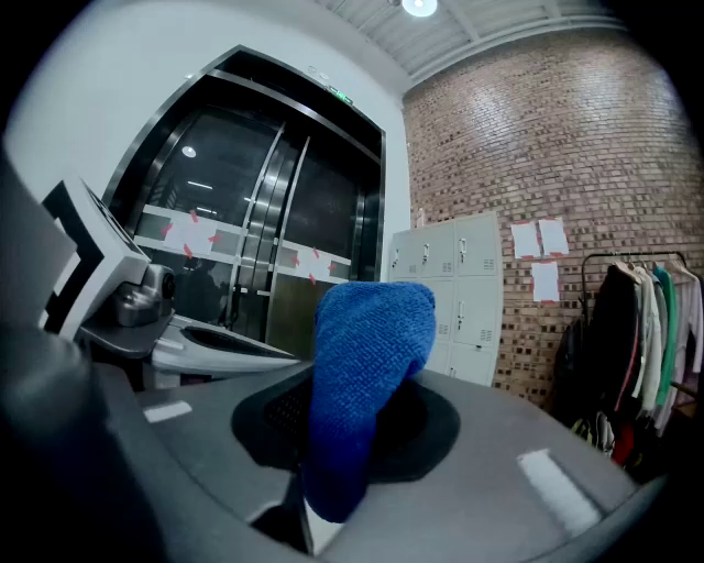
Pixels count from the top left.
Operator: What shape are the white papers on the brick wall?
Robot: Rectangular
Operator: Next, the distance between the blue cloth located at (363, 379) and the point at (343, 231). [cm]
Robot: approx. 155.6 cm
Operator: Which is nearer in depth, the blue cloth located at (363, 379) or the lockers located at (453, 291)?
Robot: the blue cloth
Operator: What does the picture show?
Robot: A wide-angle indoor view of a blue cloth in front of a grey surface, with dark glass doors, pale lockers, a brick wall and a rack of clothes behind it.
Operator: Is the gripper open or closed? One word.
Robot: Closed
